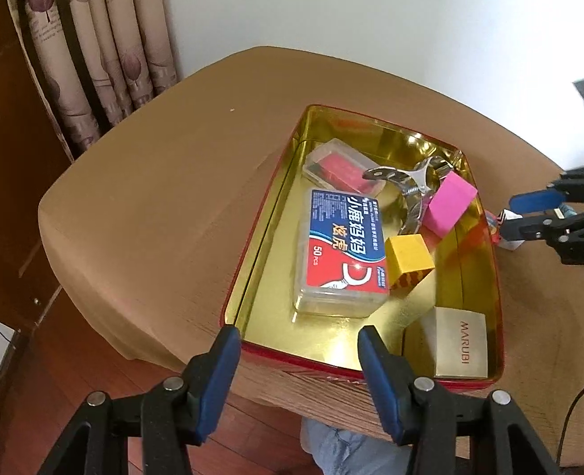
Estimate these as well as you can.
Operator: At what distance from the camera does the point at (115, 195) appear, in cm?
Robot: 25.6
Operator: The point at (496, 137) is how far from the camera, in cm?
Robot: 39.6
Operator: The point at (345, 395) is how far from the camera, in cm?
Robot: 16.4
Operator: What distance separates the point at (419, 350) from the camera, in cm?
Robot: 15.4
Operator: distance from camera to the point at (244, 223), in cm?
Robot: 24.0
Operator: Does the point at (416, 273) or the point at (223, 460) sit farther from the camera?
Robot: point at (223, 460)
Operator: How far from the point at (419, 350) is the point at (496, 137), in cm?
Robot: 47.9
